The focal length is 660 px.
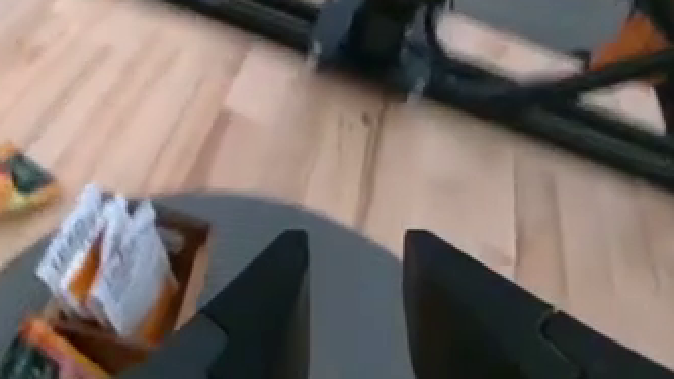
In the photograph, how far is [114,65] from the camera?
0.56m

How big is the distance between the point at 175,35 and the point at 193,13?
0.04m

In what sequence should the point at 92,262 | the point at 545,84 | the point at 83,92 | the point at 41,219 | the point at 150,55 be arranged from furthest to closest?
the point at 545,84 > the point at 150,55 > the point at 83,92 > the point at 41,219 > the point at 92,262

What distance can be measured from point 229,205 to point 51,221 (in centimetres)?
12.7

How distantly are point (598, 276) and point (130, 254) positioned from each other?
40.2 cm

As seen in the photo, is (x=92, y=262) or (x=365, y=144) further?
(x=365, y=144)

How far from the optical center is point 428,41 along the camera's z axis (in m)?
0.67

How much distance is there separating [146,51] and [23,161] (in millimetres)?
169

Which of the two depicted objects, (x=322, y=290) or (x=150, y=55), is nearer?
(x=322, y=290)

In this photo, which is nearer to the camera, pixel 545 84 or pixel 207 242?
pixel 207 242

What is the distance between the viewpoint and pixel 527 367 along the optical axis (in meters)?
0.06

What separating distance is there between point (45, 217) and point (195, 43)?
24.2 centimetres

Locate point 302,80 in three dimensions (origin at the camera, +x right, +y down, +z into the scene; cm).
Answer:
(-3.4, -10.5, 62.5)

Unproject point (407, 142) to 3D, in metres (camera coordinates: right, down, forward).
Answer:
(0.065, -0.044, 0.615)

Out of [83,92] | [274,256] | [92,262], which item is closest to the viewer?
[274,256]

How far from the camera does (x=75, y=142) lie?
0.49 m

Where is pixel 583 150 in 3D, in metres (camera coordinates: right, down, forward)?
(0.250, -0.040, 0.681)

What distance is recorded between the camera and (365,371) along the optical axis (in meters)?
0.44

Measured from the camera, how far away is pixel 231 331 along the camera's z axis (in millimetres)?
71

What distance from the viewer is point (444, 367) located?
0.279ft

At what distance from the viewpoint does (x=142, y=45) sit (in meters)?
0.59

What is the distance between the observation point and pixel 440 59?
0.67 metres

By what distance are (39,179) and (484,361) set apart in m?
0.44
